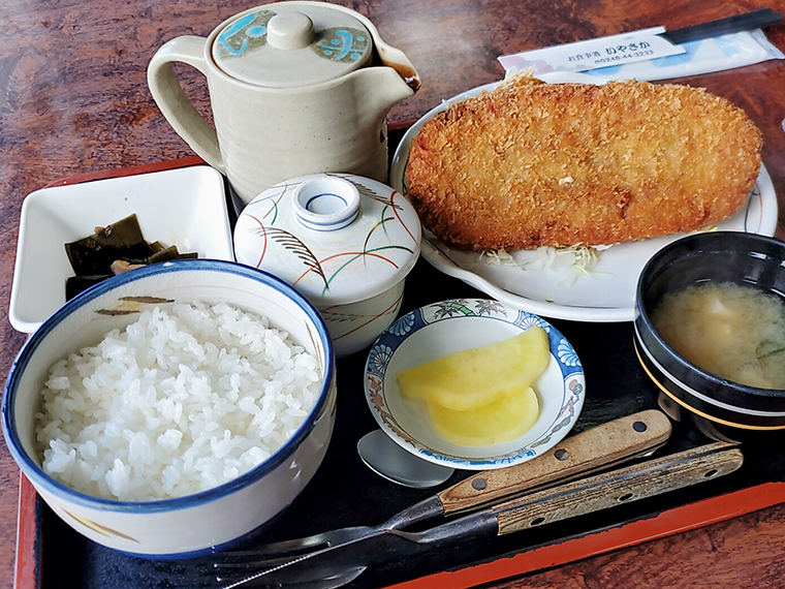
| the white rice bowl at column 175, row 402 to the oval white plate at column 563, row 281 straight line | 23.5 cm |
| the white rectangular dish at column 105, row 205 len | 12.7 cm |
